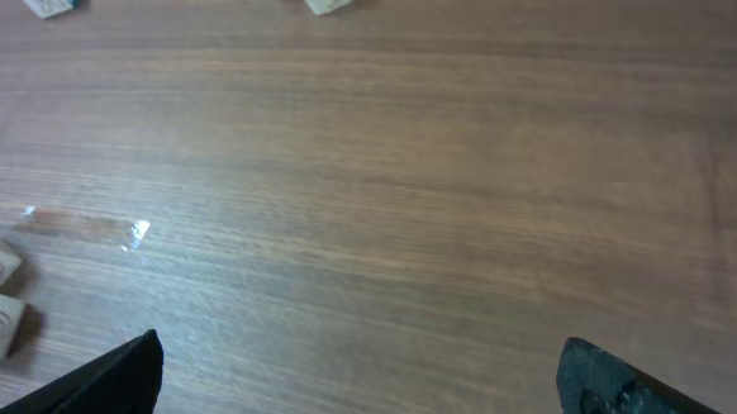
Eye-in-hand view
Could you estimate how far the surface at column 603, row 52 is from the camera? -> ~24.5 cm
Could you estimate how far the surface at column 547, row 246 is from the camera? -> ~19.5 cm
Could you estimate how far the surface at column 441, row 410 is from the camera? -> ~17.0 cm
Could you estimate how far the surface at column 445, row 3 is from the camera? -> ~28.5 cm
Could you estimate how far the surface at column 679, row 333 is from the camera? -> ~17.1 cm
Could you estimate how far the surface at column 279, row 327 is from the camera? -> ~19.5 cm
